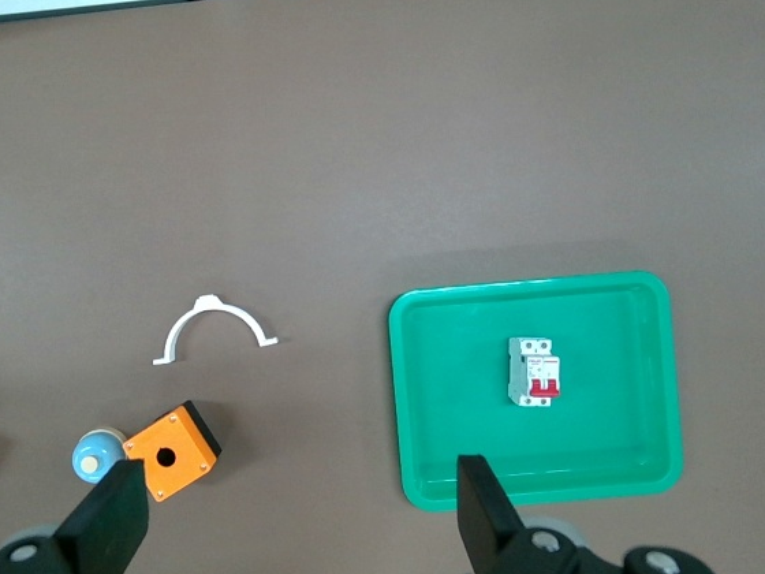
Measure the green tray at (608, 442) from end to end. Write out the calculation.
Actual span ≈ 33.4 cm
Edge pixels: (396, 403), (675, 379)
Span in the image = sqrt((675 - 396)^2 + (403 - 379)^2) = 280 px
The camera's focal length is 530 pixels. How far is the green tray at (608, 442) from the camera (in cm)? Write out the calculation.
Depth = focal length * actual span / span in the image = 530 * 33.4 / 280 = 63.2 cm
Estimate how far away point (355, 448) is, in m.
0.651
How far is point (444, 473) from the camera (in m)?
0.649
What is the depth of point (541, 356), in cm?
59.9
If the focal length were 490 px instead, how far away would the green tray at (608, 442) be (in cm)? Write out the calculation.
Depth = focal length * actual span / span in the image = 490 * 33.4 / 280 = 58.5 cm
